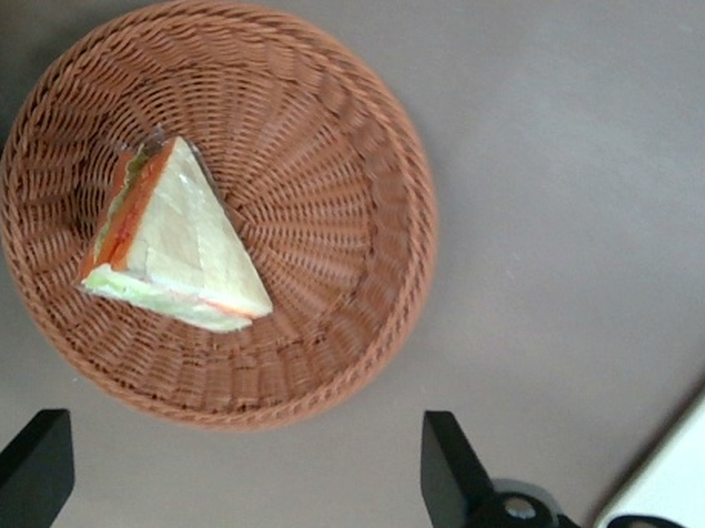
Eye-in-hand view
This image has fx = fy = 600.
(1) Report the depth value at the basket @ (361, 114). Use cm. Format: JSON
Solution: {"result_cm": 38.1}
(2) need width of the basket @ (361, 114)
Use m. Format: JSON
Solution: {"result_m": 0.292}
